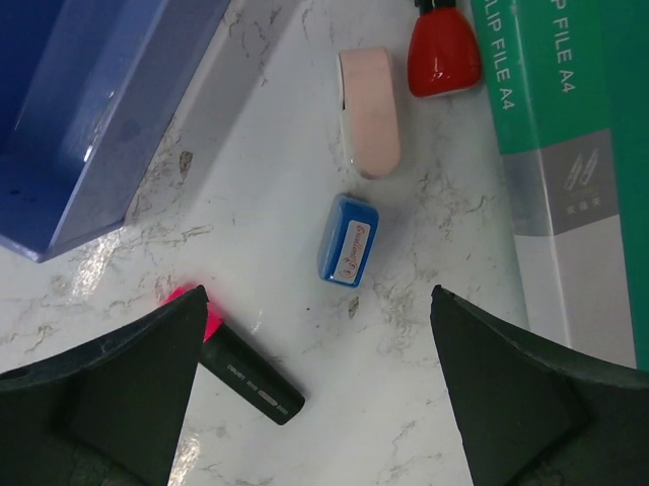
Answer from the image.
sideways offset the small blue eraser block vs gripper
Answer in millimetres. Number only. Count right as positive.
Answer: 16
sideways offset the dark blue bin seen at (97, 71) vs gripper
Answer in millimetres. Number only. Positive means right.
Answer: -116
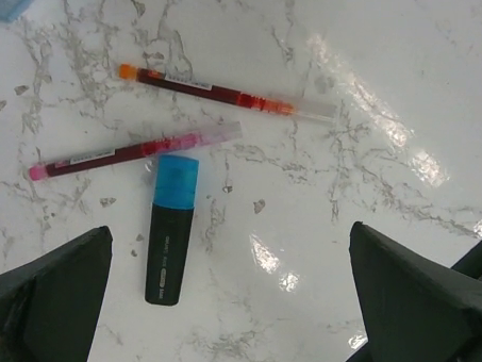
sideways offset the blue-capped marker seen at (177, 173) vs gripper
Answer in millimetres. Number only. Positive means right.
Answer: -35
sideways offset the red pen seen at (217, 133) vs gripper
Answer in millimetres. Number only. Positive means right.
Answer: -9
